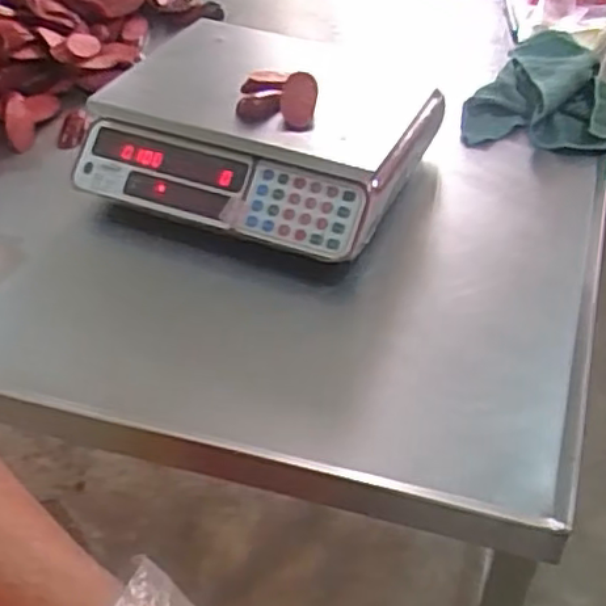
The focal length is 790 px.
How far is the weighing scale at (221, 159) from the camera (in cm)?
96.5
